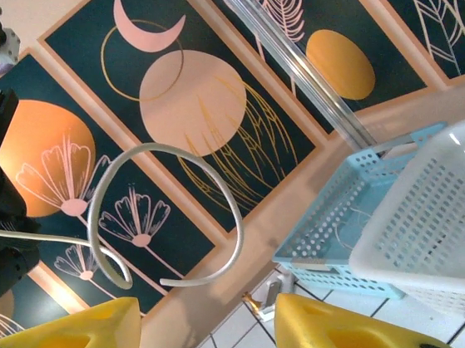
Fingertips: closer than 50 cm to the white basket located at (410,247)? (yes/no)

Yes

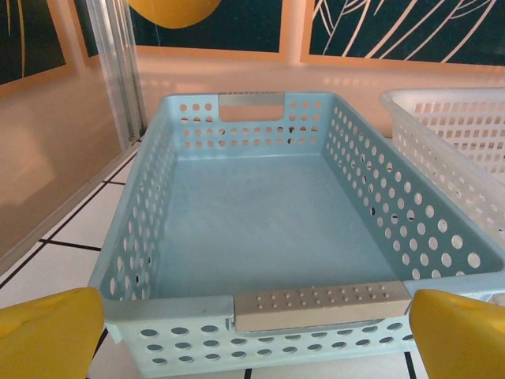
Fingertips: closer than 10 cm to the blue basket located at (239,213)? (yes/no)

No

